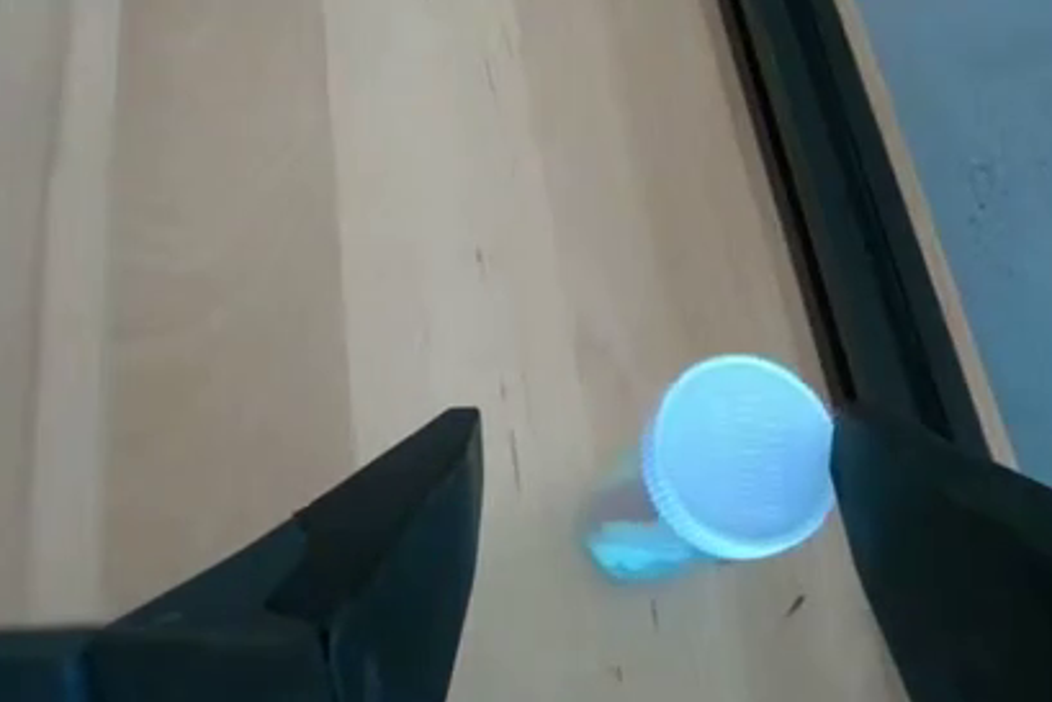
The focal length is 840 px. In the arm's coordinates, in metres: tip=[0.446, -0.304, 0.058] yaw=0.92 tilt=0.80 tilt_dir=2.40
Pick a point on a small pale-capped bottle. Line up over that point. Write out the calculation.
Small pale-capped bottle: at (739, 461)
Spot straight below the gripper: (675, 450)
Error right in the picture: about 0.008 m
Error up in the picture: about -0.001 m
Picture right, in the arm's axes = (cos(yaw), sin(yaw)) = (cos(0.92), sin(0.92)) = (0.606, 0.796)
Picture up, in the arm's axes = (-sin(yaw), cos(yaw)) = (-0.796, 0.606)
Move = error right * picture right + error up * picture up = 0.008 * (0.606, 0.796) + (-0.001) * (-0.796, 0.606) = (0.006, 0.006) m
Goal = tip + move = (0.446, -0.304) + (0.006, 0.006) = (0.452, -0.298) m
Length of the move = sqrt(0.006^2 + 0.006^2) = 0.008 m
Lined up before moving (within 0.02 m)? 0.008 < 0.02, so yes
